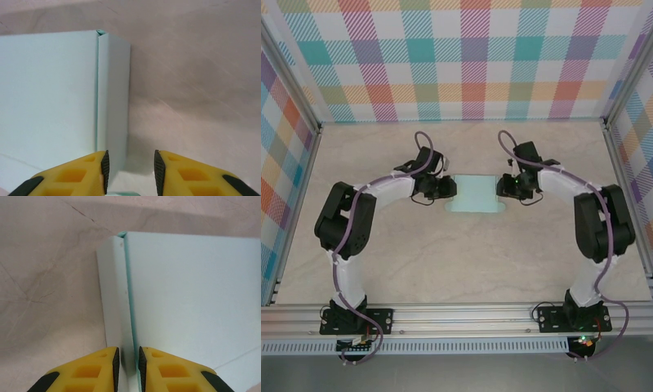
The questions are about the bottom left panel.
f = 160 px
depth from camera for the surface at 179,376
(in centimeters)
6.8 centimeters

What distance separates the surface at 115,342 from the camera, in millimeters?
107 millimeters

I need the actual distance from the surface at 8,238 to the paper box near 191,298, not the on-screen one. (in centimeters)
12.6 centimeters

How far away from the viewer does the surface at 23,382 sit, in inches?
4.0 inches

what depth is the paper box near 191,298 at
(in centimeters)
11.8 centimeters

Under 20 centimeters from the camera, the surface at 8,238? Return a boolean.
True

